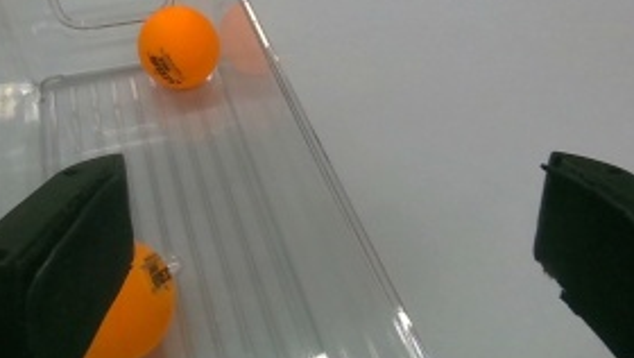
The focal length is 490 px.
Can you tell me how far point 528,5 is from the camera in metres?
0.336

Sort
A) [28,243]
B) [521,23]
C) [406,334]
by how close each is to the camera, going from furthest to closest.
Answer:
[521,23] → [406,334] → [28,243]

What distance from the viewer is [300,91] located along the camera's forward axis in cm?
26.4

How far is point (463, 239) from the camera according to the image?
8.64 inches

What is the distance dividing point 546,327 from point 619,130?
0.133m

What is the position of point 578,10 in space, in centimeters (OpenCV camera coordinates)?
(17.8, -11.6, 33.9)

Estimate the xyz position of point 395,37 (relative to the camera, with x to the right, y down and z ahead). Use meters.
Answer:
(0.047, -0.087, 0.301)

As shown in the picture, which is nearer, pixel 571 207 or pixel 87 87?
pixel 571 207

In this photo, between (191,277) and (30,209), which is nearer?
(30,209)

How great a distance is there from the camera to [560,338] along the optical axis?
0.649 feet

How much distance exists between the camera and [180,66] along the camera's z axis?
225mm

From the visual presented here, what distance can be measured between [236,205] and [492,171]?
125 mm

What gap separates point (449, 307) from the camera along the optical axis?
0.200 m

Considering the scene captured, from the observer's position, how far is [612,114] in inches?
11.00

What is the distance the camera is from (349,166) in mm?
237

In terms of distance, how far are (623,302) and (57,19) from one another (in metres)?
0.246

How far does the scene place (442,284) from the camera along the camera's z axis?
205mm

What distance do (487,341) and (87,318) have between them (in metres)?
0.159

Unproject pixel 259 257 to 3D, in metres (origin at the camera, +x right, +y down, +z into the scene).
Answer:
(-0.024, 0.032, 0.204)

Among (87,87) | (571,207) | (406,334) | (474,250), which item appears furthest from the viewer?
(87,87)

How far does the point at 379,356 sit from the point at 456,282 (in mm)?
46

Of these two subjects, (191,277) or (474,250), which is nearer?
(191,277)

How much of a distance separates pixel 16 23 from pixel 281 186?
0.145 metres
